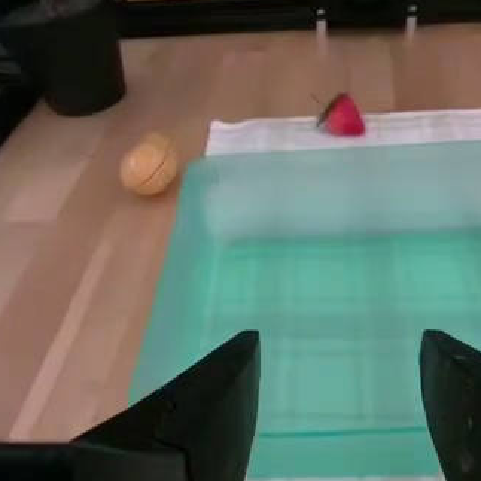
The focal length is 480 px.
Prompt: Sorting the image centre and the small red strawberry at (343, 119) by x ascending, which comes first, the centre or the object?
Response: the centre

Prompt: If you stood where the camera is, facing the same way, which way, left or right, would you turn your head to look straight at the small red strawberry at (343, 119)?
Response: right

